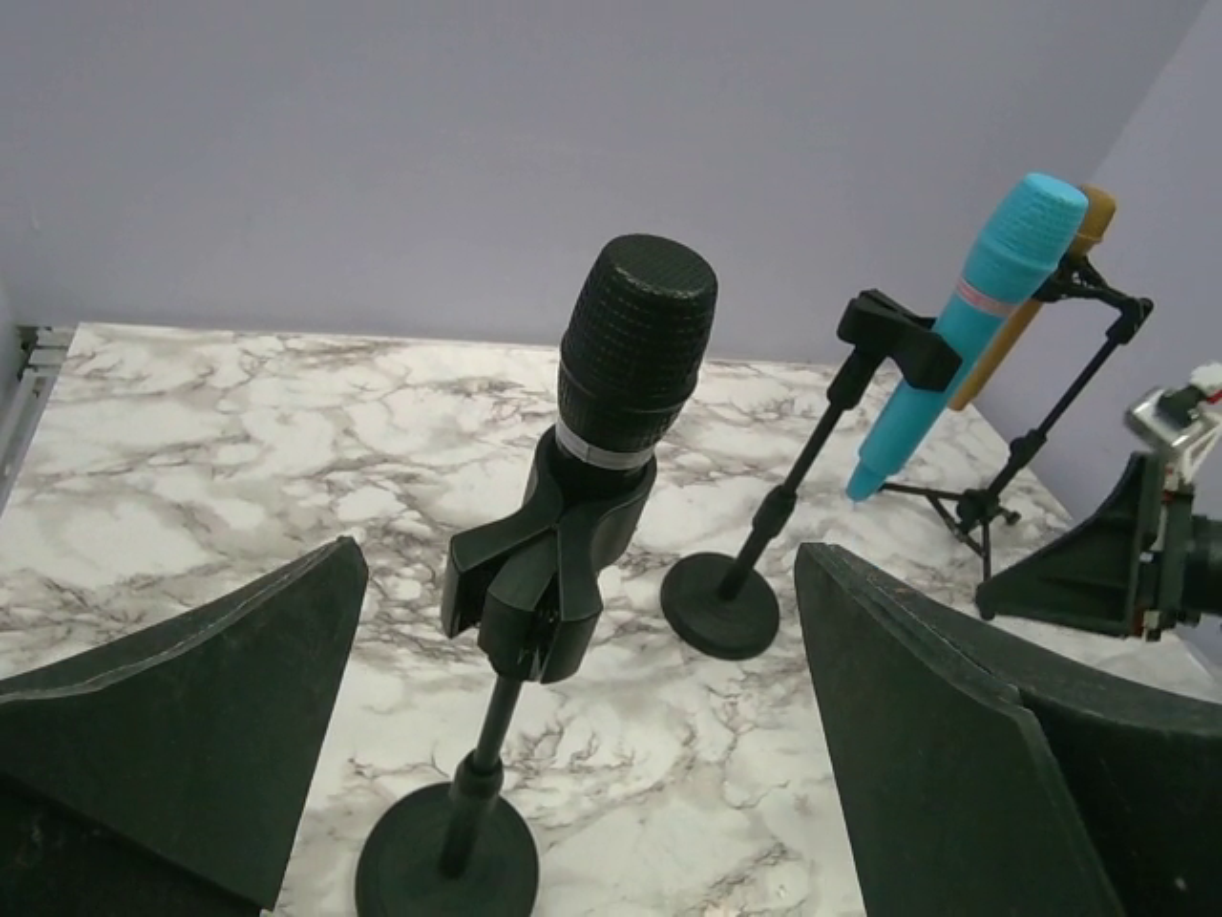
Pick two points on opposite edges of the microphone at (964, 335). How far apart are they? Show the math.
Real size ≈ 22.9 cm
Opposite edges: (862, 499), (1061, 181)
Apparent size = √((1061 − 862)² + (499 − 181)²) = 375 px
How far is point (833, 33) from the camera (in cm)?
73.7
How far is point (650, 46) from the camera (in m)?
0.702
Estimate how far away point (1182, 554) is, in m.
0.418
